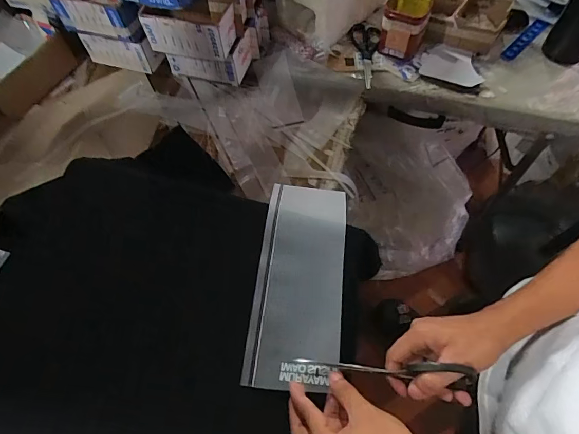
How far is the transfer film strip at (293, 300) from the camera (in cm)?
49.2
